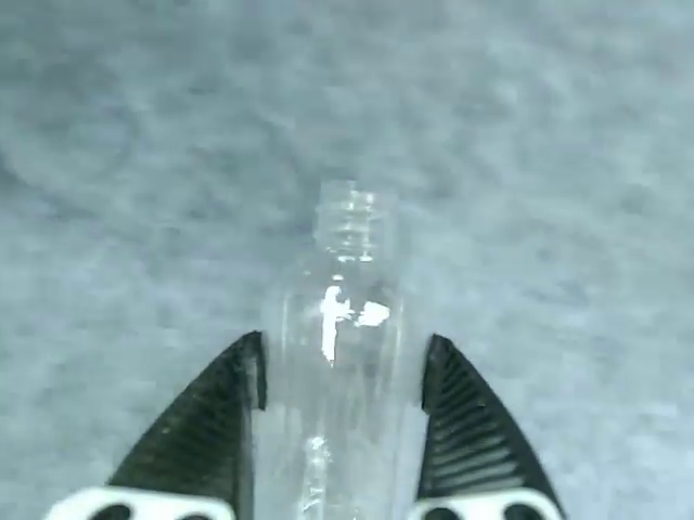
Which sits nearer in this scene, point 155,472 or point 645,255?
point 155,472

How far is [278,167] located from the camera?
0.12 m

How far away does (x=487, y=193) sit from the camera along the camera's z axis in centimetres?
12.1

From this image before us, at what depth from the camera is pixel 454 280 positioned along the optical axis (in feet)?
0.42

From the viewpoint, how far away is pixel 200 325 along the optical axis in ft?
0.44

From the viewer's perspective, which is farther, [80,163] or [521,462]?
[80,163]

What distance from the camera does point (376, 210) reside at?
0.401 ft

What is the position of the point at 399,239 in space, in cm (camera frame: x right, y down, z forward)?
(1.0, -0.5, 12.5)

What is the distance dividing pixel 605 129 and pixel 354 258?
0.07 metres

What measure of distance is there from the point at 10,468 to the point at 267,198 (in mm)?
121

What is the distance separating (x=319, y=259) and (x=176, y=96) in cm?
5.0

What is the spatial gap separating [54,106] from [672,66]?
14.3cm

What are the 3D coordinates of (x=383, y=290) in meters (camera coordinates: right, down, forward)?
(0.006, 0.008, 0.123)

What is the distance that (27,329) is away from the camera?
135 millimetres

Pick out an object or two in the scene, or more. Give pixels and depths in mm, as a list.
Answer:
- uncapped bottle (347, 248): 122 mm

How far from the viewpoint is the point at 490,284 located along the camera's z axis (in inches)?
5.12

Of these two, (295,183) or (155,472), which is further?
(295,183)

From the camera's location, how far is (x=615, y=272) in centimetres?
12.9
